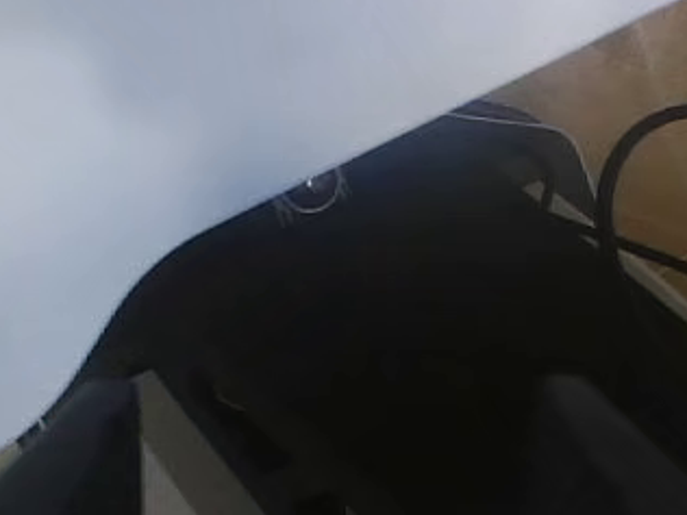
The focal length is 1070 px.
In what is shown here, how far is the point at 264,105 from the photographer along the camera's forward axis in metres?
0.26

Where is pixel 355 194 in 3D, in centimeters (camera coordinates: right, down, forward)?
(1.0, -5.1, 86.9)

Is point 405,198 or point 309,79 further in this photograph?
point 405,198

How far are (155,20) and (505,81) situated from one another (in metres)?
0.09

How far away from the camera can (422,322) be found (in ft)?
2.23

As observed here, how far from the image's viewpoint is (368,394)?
634 millimetres

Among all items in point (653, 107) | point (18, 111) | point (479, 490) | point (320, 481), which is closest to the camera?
point (18, 111)

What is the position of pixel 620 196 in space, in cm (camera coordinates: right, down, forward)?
(28.9, -6.4, 112.4)

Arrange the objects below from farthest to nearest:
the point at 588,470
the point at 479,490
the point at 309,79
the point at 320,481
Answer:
1. the point at 320,481
2. the point at 479,490
3. the point at 309,79
4. the point at 588,470

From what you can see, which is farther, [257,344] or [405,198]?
[405,198]

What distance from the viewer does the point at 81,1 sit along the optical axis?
0.786 ft

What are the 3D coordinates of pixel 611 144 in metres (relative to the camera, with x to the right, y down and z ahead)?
(0.281, -0.119, 1.123)

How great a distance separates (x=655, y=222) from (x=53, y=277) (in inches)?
38.66

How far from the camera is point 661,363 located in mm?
566

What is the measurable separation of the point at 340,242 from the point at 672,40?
1.708ft

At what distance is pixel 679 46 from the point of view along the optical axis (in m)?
1.13

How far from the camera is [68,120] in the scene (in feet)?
0.79

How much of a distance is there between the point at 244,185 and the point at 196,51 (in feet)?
0.11

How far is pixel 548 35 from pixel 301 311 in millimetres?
478

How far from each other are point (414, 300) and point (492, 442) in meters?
0.16

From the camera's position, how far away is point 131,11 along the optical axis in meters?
0.24

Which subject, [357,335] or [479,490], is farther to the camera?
[357,335]

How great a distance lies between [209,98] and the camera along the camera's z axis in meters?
0.25
